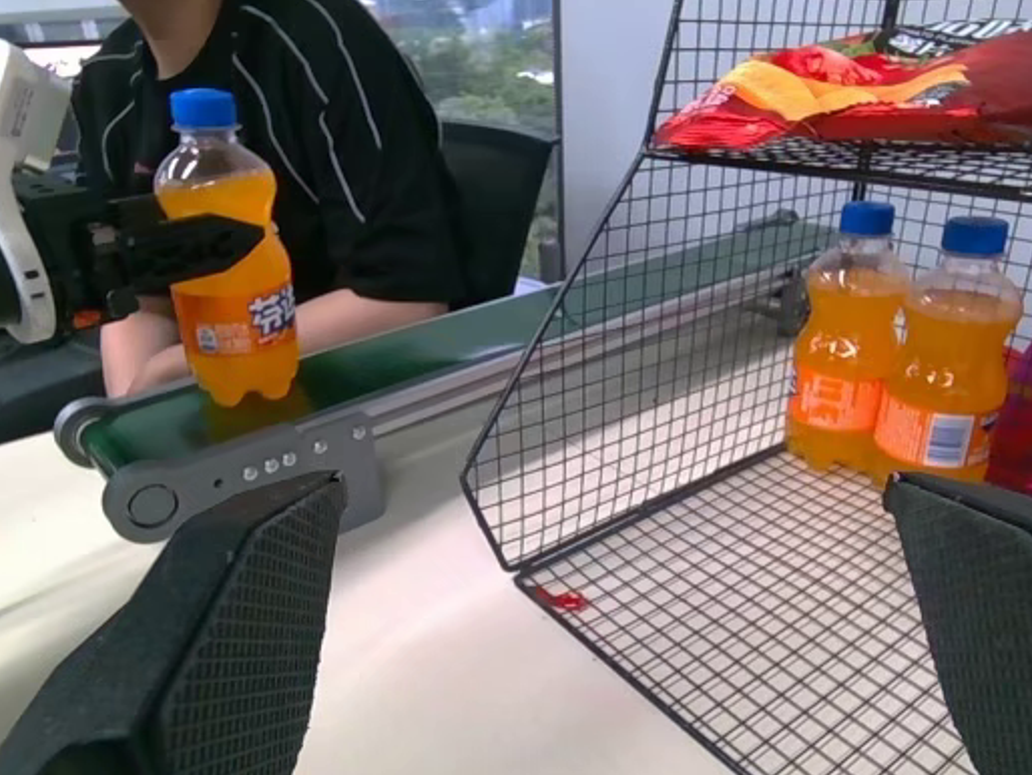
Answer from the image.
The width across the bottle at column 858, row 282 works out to 5.0 cm.
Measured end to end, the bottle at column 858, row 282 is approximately 15.3 cm.
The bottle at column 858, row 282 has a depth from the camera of 42.9 cm.
